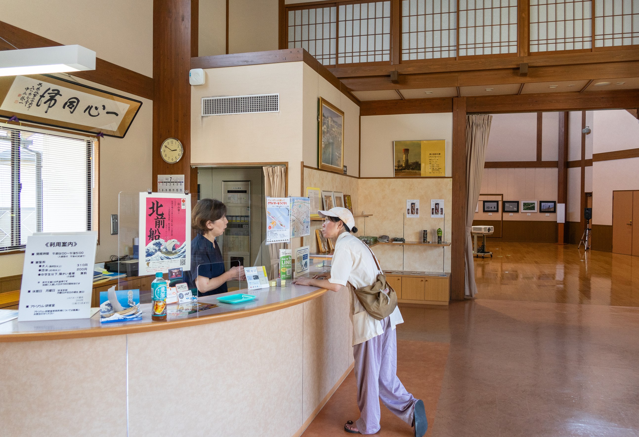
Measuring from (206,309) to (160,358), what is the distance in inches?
16.7

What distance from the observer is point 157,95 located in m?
5.70

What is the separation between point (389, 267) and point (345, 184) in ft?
6.20

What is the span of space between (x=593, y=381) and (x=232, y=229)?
360 centimetres

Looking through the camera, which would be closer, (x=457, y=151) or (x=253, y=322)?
(x=253, y=322)

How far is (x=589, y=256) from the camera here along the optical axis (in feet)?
45.1

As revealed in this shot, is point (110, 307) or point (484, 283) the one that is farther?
point (484, 283)

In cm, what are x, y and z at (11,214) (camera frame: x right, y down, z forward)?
(-281, -4, 415)

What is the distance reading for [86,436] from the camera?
2.11 m

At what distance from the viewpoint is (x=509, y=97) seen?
7547 mm

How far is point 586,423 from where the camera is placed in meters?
3.41

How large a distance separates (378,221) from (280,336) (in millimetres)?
5314

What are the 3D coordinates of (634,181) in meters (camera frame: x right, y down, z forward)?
(9.63, -1.14, 13.88)

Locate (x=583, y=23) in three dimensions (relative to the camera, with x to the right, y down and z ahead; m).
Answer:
(3.70, -2.74, 6.37)

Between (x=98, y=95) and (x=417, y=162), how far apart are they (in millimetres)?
5005

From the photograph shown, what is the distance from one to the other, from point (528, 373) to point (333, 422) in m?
2.19

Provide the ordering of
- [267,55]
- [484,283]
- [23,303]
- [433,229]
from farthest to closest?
[484,283], [433,229], [267,55], [23,303]

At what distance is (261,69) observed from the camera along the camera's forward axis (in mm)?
5293

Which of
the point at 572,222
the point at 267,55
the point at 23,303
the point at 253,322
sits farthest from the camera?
the point at 572,222

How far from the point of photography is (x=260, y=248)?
3355mm

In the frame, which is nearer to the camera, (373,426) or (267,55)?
(373,426)

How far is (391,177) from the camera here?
7.93m

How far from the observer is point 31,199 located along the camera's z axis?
4316 millimetres
